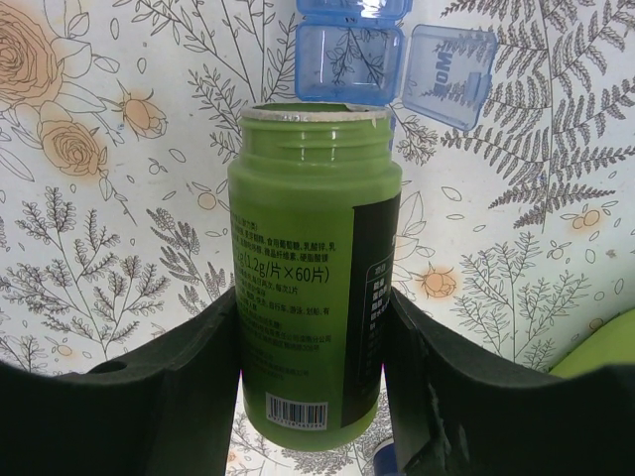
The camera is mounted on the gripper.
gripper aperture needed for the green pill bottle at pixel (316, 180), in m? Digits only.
0.044
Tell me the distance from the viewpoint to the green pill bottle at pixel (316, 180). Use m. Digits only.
0.090
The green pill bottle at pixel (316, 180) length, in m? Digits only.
0.105
